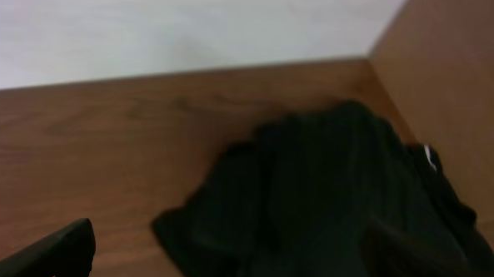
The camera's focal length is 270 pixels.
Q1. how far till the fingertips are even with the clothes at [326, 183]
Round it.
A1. Around 27 cm forward.

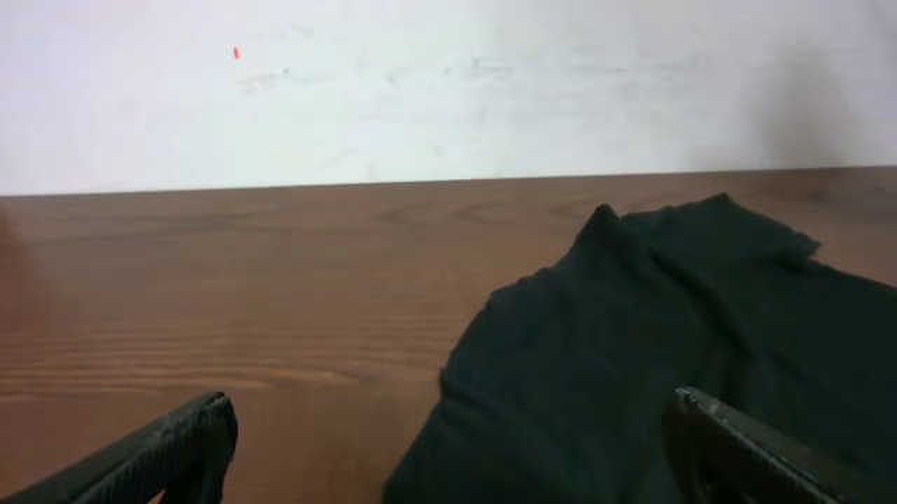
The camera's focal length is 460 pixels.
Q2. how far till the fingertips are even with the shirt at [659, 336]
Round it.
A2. Around 22 cm forward.

